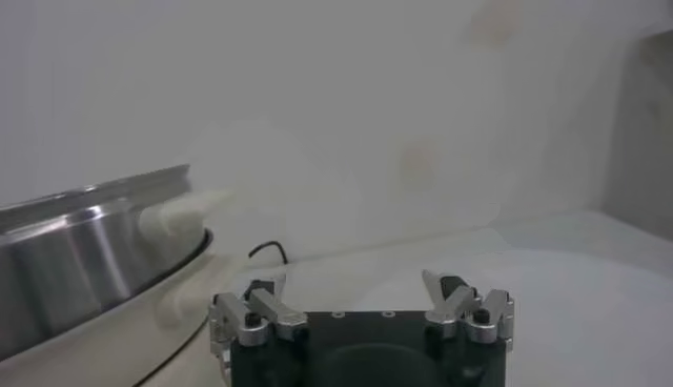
distance to pixel (633, 21) minus distance to pixel (159, 342) ... 26cm
3D distance between pixel (633, 21) and pixel (300, 123) ... 51cm
distance to pixel (480, 225) minus distance to pixel (57, 246) ... 39cm
Distance (pixel (480, 225), pixel (413, 233)) ... 11cm
depth at pixel (247, 64) ... 55cm
